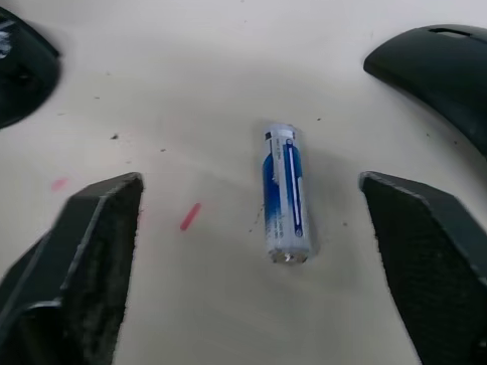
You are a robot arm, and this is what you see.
the battery span across	13 millimeters
